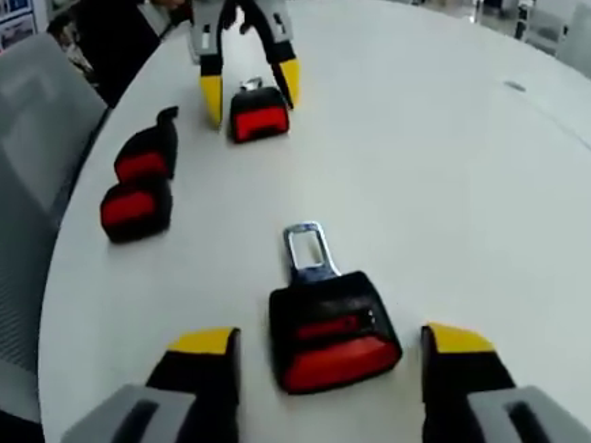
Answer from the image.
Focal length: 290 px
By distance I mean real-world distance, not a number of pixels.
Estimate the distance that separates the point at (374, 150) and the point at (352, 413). 19.0 cm
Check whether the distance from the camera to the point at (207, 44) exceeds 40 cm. no
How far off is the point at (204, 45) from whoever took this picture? 22.4 cm
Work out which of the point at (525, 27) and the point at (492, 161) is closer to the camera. the point at (492, 161)
